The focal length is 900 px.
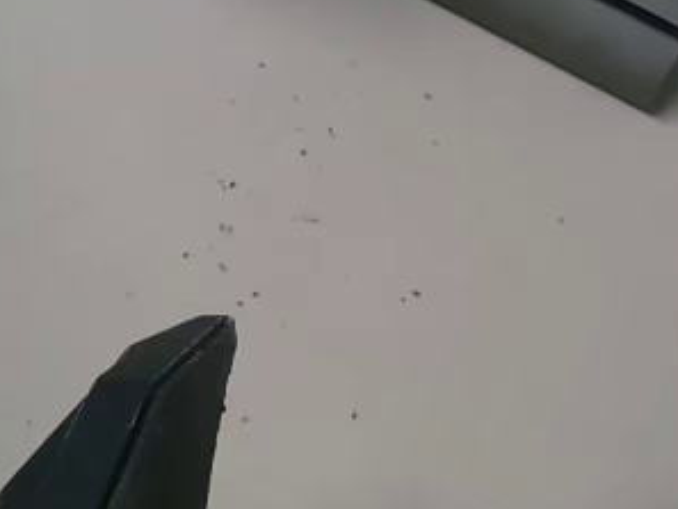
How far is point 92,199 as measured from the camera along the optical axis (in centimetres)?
24.0

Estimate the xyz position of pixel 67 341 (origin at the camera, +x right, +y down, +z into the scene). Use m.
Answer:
(-0.066, 0.021, 0.220)

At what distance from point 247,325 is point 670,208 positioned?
122mm

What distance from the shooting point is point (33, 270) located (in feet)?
0.752

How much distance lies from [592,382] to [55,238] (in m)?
0.141

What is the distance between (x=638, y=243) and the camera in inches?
9.56

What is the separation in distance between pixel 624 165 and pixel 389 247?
75 millimetres

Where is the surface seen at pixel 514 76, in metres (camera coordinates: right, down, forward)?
(0.053, -0.053, 0.270)

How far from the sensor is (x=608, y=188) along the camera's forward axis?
0.824 feet

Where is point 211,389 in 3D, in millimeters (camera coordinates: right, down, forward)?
(-16, 17, 115)

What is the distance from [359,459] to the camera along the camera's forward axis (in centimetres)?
20.9

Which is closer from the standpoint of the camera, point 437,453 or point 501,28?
point 437,453

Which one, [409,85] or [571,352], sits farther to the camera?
[409,85]

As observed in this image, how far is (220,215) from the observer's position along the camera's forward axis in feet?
0.787

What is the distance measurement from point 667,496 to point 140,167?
0.158m

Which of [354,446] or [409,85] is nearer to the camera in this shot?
[354,446]

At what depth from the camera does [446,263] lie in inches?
9.30

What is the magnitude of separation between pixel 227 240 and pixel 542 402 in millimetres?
90

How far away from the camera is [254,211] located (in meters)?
0.241

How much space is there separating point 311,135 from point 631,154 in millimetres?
92

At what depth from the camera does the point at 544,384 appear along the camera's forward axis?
22.1 cm
